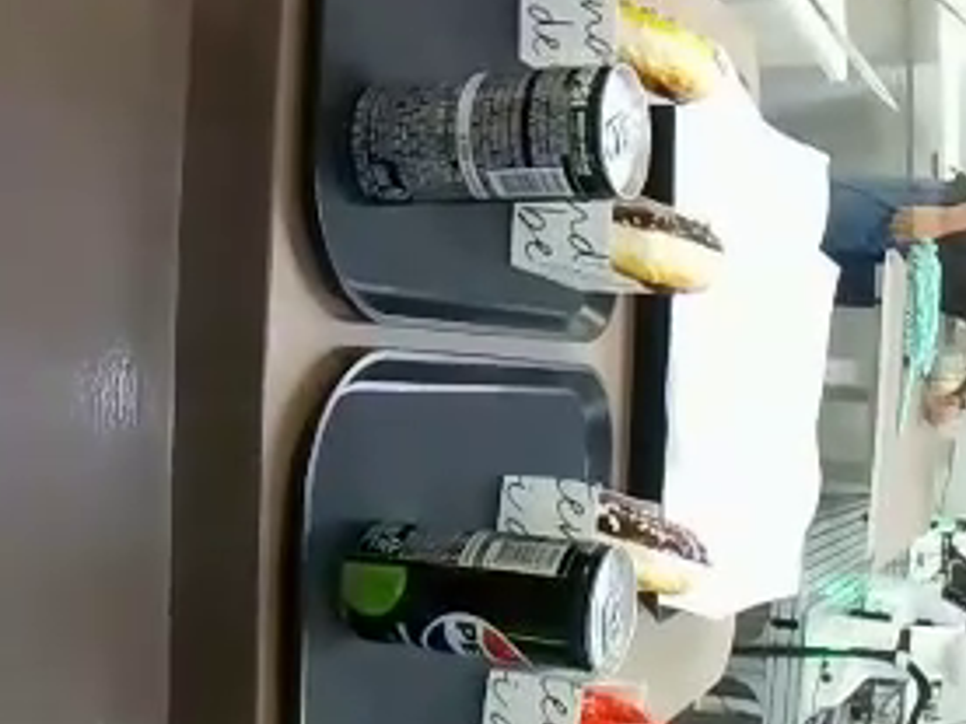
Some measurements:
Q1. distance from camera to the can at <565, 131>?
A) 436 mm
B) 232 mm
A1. A

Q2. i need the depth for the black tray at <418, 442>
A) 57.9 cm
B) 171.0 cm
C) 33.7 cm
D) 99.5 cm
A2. A

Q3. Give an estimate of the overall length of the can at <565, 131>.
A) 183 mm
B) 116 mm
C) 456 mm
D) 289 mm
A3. B

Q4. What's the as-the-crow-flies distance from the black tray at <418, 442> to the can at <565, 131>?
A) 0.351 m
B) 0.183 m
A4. B

